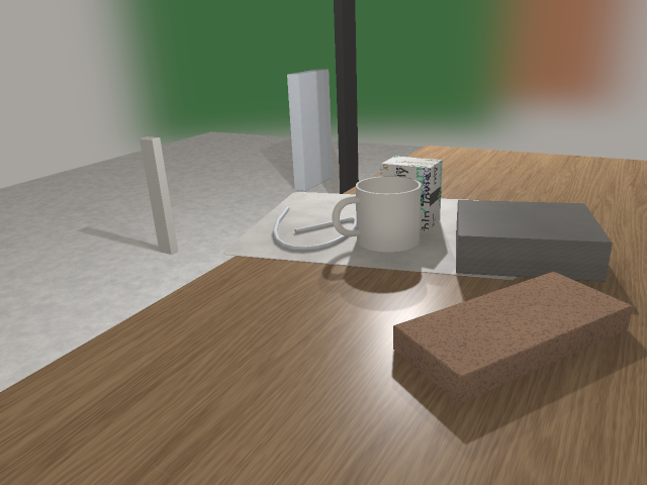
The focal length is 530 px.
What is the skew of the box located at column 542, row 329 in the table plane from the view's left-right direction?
28°

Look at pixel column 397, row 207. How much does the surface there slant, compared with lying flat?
90°

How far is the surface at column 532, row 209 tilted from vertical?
90°

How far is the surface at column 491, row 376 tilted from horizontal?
90°

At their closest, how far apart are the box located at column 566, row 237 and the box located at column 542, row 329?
0.03m

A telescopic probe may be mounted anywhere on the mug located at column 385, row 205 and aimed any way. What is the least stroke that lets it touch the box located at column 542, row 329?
0.18m

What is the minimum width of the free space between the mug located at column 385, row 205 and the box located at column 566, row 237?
0.05m

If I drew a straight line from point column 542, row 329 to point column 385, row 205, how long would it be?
0.26m

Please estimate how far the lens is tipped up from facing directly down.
68°

